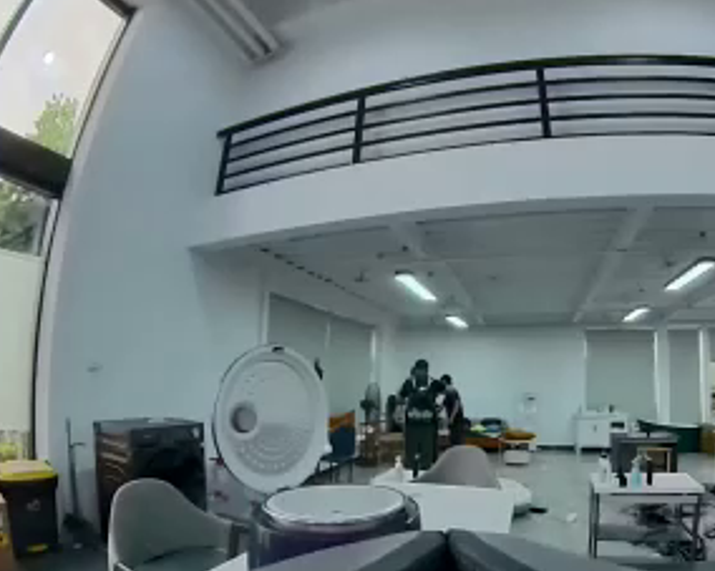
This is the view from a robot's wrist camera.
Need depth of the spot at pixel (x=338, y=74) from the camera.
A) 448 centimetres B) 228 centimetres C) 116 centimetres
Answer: A
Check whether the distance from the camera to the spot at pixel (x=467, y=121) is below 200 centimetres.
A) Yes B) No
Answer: B
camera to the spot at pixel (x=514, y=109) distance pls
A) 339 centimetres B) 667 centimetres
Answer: A
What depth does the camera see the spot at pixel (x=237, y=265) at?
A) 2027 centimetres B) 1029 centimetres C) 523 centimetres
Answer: C
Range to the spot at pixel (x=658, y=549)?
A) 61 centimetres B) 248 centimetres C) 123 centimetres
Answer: B
